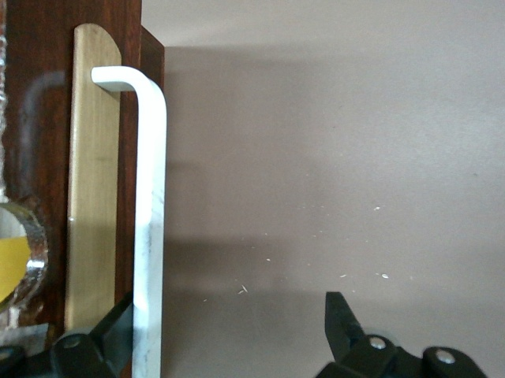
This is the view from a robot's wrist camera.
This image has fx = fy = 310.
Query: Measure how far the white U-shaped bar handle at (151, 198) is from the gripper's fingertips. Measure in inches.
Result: 3.0
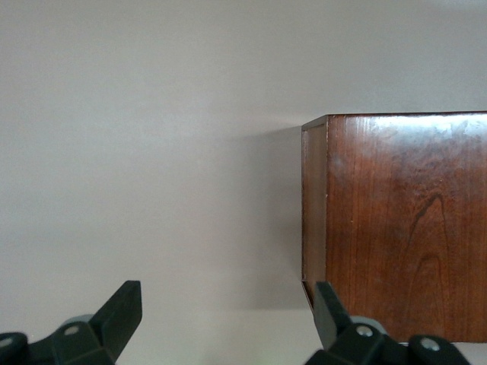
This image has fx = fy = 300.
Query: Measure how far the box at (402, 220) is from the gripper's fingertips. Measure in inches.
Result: 13.7
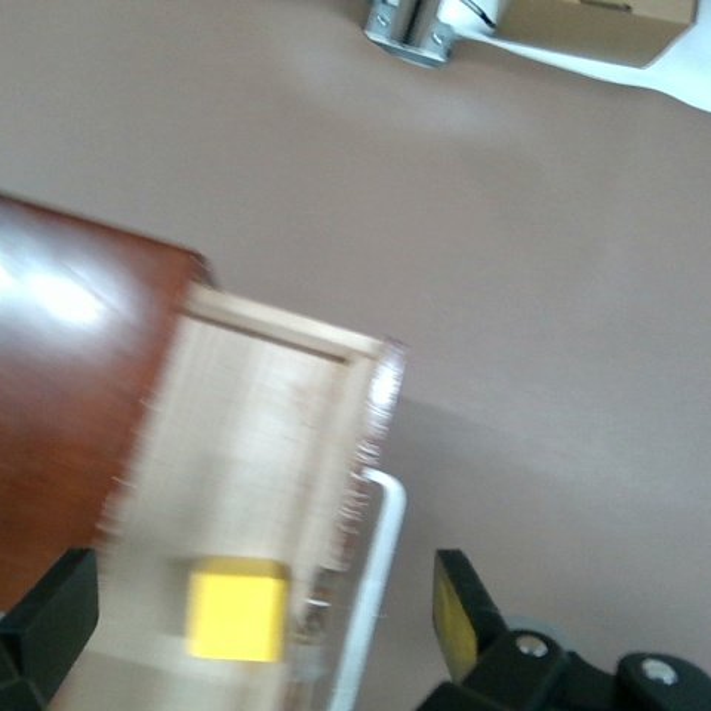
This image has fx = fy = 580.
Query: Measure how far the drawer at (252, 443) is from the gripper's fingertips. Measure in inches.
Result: 9.1
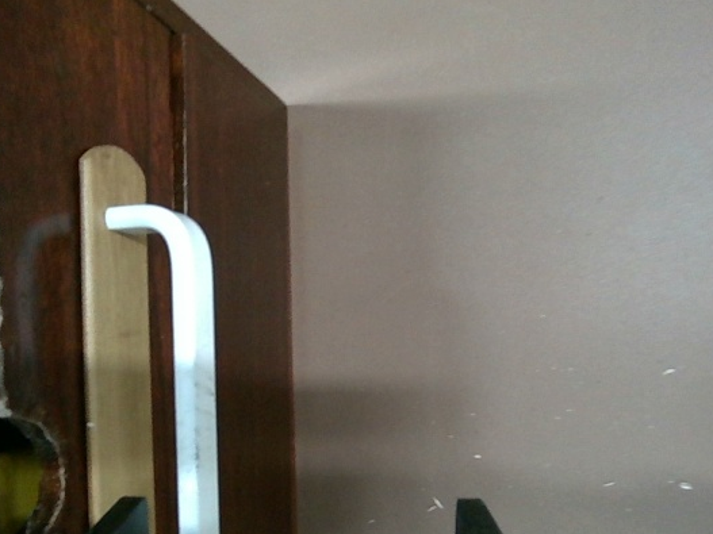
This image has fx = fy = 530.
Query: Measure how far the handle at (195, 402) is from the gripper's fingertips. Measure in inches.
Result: 2.0
